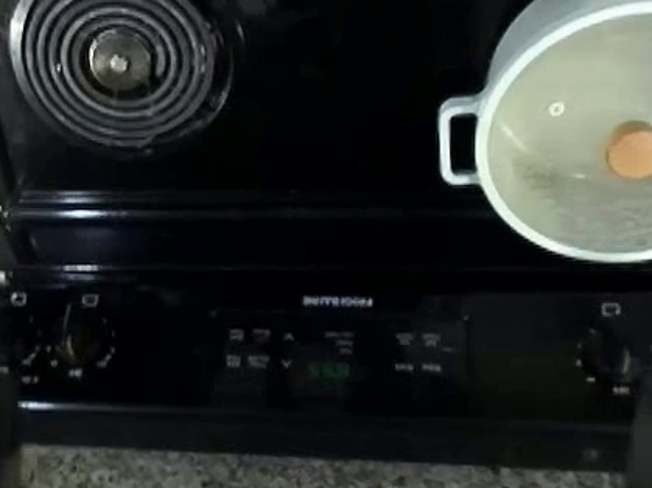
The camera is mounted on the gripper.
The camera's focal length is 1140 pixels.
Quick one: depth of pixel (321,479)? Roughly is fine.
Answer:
42 in.
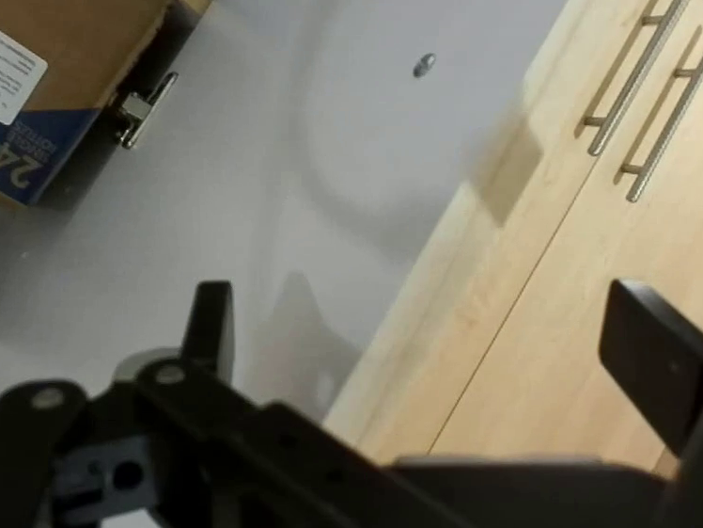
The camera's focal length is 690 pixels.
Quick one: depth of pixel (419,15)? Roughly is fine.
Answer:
9 in.
